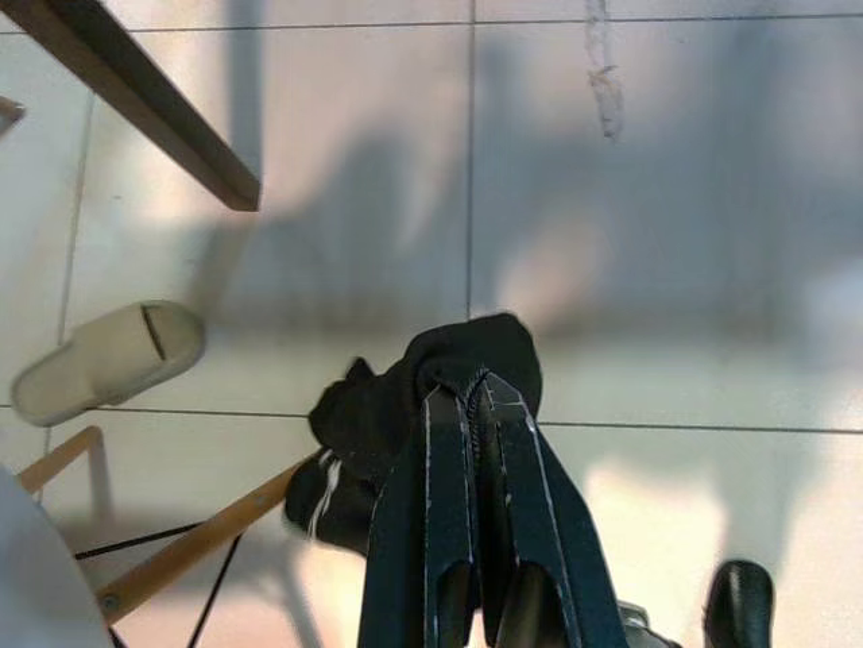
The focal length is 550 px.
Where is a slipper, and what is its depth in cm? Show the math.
Pixel: (144, 343)
Edge pixels: (87, 324), (124, 399)
Size in the image = √((124 - 87)² + (399 - 324)²) = 84 px
True size ≈ 10.2 cm
Depth = focal length · true size / size in the image = 550 · 10.2 / 84 = 66.8 cm
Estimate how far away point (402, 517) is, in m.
0.072
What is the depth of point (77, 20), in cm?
38.6
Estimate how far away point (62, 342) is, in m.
0.718
